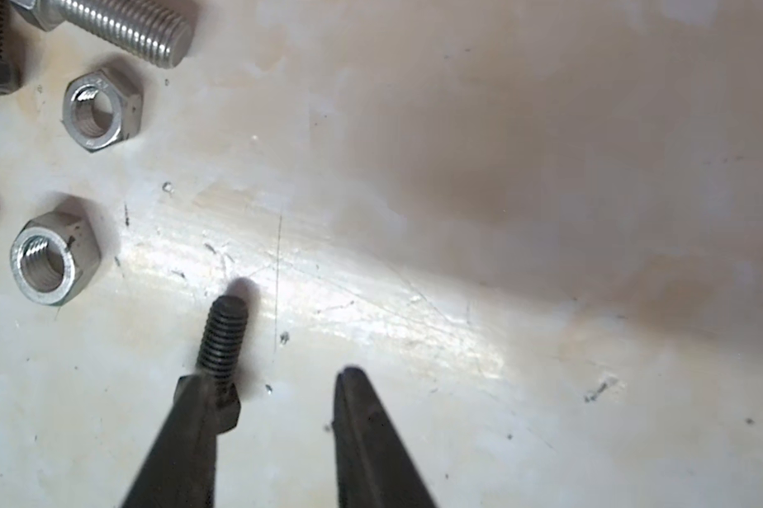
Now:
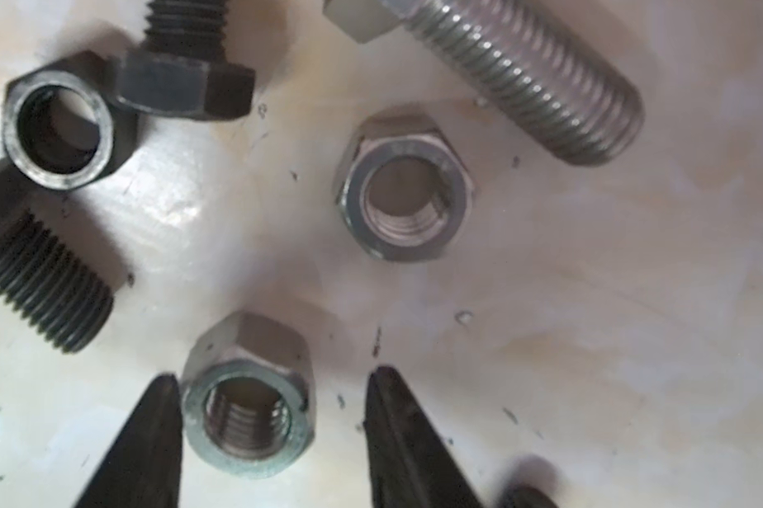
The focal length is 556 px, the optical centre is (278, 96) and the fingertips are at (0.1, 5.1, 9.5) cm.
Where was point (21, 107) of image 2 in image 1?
out of view
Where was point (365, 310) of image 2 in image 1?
[115, 196]
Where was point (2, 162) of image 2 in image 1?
out of view
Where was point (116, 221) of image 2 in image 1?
out of view
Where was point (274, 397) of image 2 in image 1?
[57, 250]
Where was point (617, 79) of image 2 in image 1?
[158, 10]
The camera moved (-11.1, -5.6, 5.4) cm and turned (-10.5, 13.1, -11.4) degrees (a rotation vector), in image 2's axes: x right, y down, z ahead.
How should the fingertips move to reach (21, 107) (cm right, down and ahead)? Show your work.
In image 1: out of view, so can't triangulate
Depth by eye ≈ 9.5 cm
Right of the camera = (x − centre x) × depth ÷ focal length = (21 − 278) × 9.5 ÷ 556 = -4.4 cm
Down from the camera = (y − centre y) × depth ÷ focal length = (107 − 96) × 9.5 ÷ 556 = 0.2 cm
Offset = (right, down, depth) − fingertips = (-4.4, 0.2, 9.5) − (0.1, 5.1, 9.5) = (-4.5, -4.9, 0.0) cm
Between the fingers? no
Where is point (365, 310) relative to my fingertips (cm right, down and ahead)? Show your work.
In image 1: (115, 196)
Lens distortion: small
With the camera's turn undone = (115, 196) rotated by (10.5, -13.1, 11.4) degrees = (-41, 48)
Parallax in x = -41 − 365 = -406 px
Pixels from centre = -41 − 278 = -319 px
Depth = (focal length × move right − pixels from centre × move ahead) ÷ parallax = (556 × (-11.1) − (-319) × 5.4) ÷ (-406) = (-6171.6 − (-1722.6)) ÷ (-406) = -4449 ÷ (-406) = 11.0 cm
Right of the camera ≈ 1.7 cm
Down from the camera ≈ 4.0 cm
Offset = (right, down, depth) − fingertips = (1.7, 4.0, 11.0) − (0.1, 5.1, 9.5) = (1.6, -1.1, 1.5) cm
Between the fingers? no
